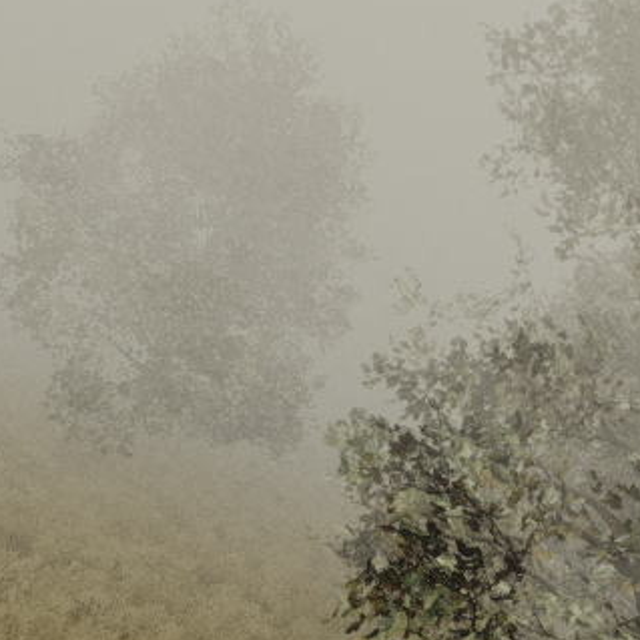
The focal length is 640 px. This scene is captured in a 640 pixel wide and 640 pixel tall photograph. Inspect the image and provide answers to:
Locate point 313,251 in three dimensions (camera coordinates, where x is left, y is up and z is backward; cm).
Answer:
(2, 271, -2700)

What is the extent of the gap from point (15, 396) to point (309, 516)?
44.4 ft

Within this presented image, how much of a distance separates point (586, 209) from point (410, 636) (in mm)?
9213

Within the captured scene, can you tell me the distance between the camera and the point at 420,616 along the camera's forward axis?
5679mm

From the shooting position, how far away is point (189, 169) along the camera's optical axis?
2499 centimetres

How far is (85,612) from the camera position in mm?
11261

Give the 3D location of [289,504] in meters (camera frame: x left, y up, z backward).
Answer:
(1.01, -7.35, -25.59)

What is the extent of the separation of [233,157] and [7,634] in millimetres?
17522

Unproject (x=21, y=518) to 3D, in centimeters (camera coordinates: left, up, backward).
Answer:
(605, -421, -1456)

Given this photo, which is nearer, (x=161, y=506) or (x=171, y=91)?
(x=161, y=506)

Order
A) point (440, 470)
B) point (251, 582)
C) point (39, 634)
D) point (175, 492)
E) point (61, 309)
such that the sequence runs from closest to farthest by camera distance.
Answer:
point (440, 470) < point (39, 634) < point (251, 582) < point (175, 492) < point (61, 309)

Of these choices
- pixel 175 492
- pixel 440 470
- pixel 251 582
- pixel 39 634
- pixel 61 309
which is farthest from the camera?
pixel 61 309

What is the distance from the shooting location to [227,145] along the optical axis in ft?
75.9

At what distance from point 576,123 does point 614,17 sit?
1.72 metres

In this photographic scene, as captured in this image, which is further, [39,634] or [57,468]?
[57,468]

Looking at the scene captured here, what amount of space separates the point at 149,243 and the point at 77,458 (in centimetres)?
853

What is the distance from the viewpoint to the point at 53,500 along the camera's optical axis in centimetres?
1678

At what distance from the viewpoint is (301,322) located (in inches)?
1154

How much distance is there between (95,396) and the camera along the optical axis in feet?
69.6

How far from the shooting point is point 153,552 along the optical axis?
14660 mm

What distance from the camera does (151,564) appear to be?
565 inches

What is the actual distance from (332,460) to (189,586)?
2855cm
